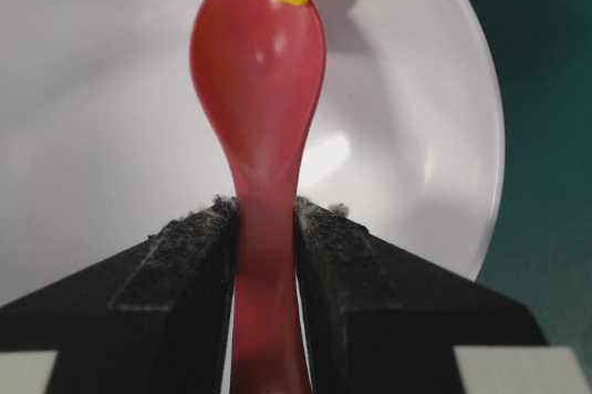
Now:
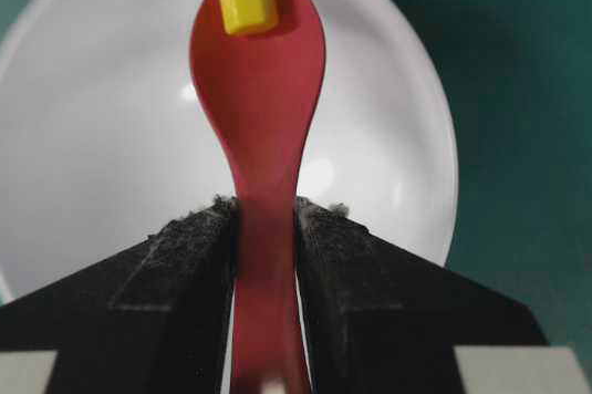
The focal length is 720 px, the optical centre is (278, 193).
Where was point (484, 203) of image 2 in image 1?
[520, 180]
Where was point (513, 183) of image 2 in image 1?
[554, 159]
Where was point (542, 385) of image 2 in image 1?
on the gripper
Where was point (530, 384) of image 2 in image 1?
on the gripper
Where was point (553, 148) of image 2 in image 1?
out of view
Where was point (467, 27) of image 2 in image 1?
out of view
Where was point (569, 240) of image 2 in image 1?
out of view
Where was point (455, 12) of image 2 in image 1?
out of view
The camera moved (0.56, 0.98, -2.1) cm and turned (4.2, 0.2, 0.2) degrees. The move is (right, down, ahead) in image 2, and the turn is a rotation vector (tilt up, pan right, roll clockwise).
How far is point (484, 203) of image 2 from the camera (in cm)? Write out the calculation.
In image 1: (520, 180)
Lens distortion: small
Corrected for the turn = (520, 180) rotated by (-4.2, -0.2, -0.2) degrees = (518, 232)
Shift in x = 518 - 484 = 34 px
Pixels from centre = 518 - 278 = 240 px
Depth = (focal length * move right - pixels from centre * move ahead) / shift = (720 * 0.56 - 240 * (-2.1)) / 34 = (403.2 - (-504)) / 34 = 907.2 / 34 = 26.7 cm
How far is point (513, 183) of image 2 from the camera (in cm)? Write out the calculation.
In image 1: (554, 159)
Lens distortion: small
Corrected for the turn = (554, 159) rotated by (-4.2, -0.2, -0.2) degrees = (551, 211)
Shift in x = 551 - 513 = 38 px
Pixels from centre = 551 - 278 = 273 px
Depth = (focal length * move right - pixels from centre * move ahead) / shift = (720 * 0.56 - 273 * (-2.1)) / 38 = (403.2 - (-573.3)) / 38 = 976.5 / 38 = 25.7 cm
